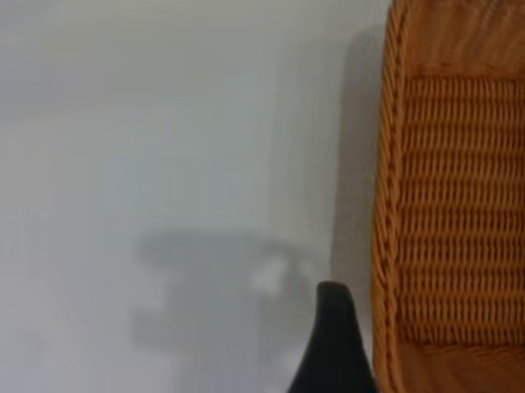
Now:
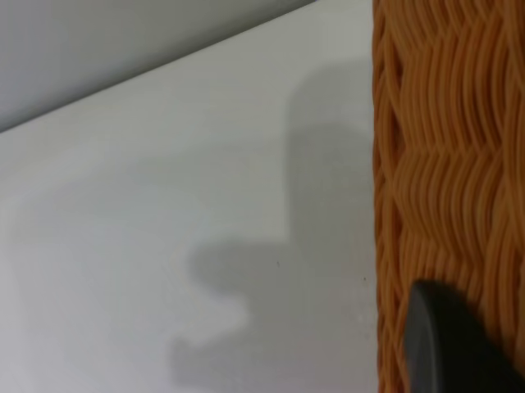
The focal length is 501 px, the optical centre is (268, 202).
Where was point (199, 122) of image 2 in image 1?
out of view
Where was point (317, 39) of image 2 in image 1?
out of view
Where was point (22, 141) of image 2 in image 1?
out of view
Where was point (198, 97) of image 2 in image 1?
out of view
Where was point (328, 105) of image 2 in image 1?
out of view
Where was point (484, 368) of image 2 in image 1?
on the gripper
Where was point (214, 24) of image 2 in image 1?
out of view
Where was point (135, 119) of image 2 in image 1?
out of view
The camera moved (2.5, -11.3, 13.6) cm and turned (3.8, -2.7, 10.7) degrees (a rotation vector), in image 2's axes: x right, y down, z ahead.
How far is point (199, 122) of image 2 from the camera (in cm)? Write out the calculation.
Same point in image 1: out of view, so can't triangulate
Depth by eye ≈ 36.0 cm
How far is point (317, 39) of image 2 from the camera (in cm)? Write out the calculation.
Same point in image 1: out of view, so can't triangulate
Depth by eye ≈ 37.3 cm
